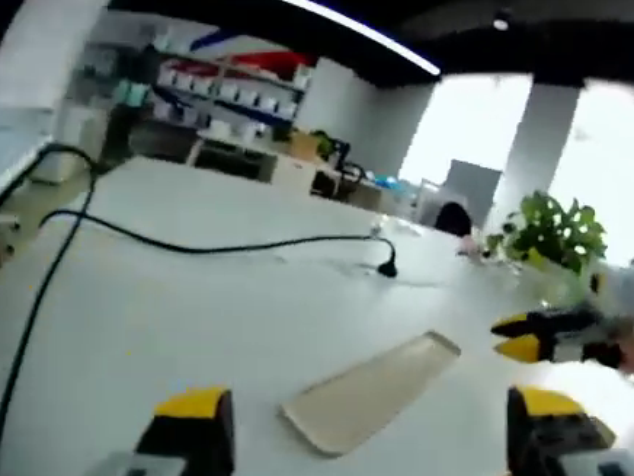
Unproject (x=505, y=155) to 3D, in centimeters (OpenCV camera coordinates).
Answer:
(202.4, -96.3, 279.4)

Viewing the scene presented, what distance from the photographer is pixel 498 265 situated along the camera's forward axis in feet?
3.390

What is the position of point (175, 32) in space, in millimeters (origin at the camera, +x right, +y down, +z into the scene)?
(-2501, -3350, 3770)

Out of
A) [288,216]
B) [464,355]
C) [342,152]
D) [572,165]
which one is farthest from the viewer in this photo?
[342,152]

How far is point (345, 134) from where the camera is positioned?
5.196m

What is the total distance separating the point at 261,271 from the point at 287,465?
0.251m

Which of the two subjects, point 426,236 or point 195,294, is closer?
point 195,294

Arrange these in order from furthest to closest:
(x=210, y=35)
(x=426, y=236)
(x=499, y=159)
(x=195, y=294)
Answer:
1. (x=210, y=35)
2. (x=499, y=159)
3. (x=426, y=236)
4. (x=195, y=294)

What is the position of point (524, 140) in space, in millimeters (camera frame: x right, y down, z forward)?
(2033, -1043, 2435)

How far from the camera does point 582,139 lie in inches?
74.51

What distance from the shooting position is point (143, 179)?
57.8cm

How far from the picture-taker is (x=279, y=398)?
0.187 metres

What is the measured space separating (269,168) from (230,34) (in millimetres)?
3159

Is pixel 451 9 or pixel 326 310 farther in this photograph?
pixel 451 9

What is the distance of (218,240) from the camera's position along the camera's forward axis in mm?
414

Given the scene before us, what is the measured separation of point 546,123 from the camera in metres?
2.217

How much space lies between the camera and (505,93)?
2.828 meters

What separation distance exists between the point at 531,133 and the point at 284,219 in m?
2.962

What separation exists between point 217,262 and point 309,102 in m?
4.983

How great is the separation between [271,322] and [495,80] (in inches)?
160.28

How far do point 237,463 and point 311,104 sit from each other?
5242 millimetres

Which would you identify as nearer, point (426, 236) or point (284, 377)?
point (284, 377)

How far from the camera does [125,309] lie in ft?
0.699
